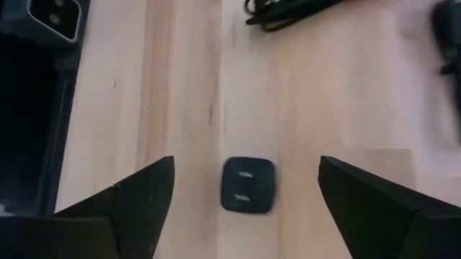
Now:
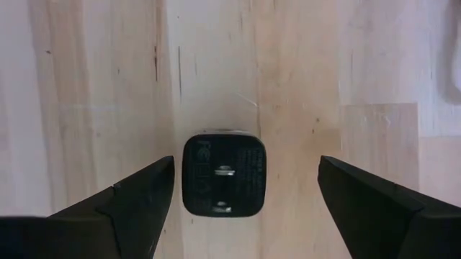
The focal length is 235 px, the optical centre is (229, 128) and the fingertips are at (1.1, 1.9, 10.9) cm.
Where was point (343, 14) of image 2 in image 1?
[342, 87]
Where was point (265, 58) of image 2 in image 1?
[284, 116]
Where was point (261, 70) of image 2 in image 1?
[281, 123]
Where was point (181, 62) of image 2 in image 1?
[227, 114]
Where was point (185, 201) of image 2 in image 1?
[222, 201]
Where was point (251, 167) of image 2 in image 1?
[266, 177]
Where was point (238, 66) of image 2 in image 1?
[265, 120]
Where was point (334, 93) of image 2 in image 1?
[337, 139]
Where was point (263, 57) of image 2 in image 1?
[282, 115]
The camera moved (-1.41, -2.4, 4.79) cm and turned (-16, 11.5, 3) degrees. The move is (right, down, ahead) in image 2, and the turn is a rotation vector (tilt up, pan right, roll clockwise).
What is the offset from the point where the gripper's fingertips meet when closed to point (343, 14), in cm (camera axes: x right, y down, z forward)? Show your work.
In image 1: (342, 87)
Lens distortion: small
Corrected for the turn = (342, 87) rotated by (16, -11.5, -3) degrees = (292, 15)
Shift in x = 292 - 343 = -51 px
Pixels from centre = 292 - 229 = 63 px
Depth = (focal length * move right - pixels from centre * move ahead) / shift = (235 * (-1.41) - 63 * 4.79) / (-51) = (-331.35 - 301.77) / (-51) = -633.12 / (-51) = 12.4 cm
Right of the camera = (x - centre x) * depth / focal length = (343 - 229) * 12.4 / 235 = 6.0 cm
Down from the camera = (y - centre y) * depth / focal length = (14 - 128) * 12.4 / 235 = -6.0 cm
Offset = (right, down, depth) - fingertips = (6.0, -6.0, 12.4) - (1.1, 1.9, 10.9) = (4.9, -7.9, 1.5) cm
If I closed now, would that point be between the fingertips? no
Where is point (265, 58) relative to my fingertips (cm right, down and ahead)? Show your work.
In image 1: (284, 116)
Lens distortion: small
Corrected for the turn = (284, 116) rotated by (16, -11.5, -3) degrees = (235, 47)
Shift in x = 235 - 265 = -30 px
Pixels from centre = 235 - 229 = 6 px
Depth = (focal length * move right - pixels from centre * move ahead) / shift = (235 * (-1.41) - 6 * 4.79) / (-30) = (-331.35 - 28.74) / (-30) = -360.09 / (-30) = 12.0 cm
Right of the camera = (x - centre x) * depth / focal length = (265 - 229) * 12.0 / 235 = 1.8 cm
Down from the camera = (y - centre y) * depth / focal length = (58 - 128) * 12.0 / 235 = -3.6 cm
Offset = (right, down, depth) - fingertips = (1.8, -3.6, 12.0) - (1.1, 1.9, 10.9) = (0.7, -5.5, 1.1) cm
If I closed now, would that point be between the fingertips? no
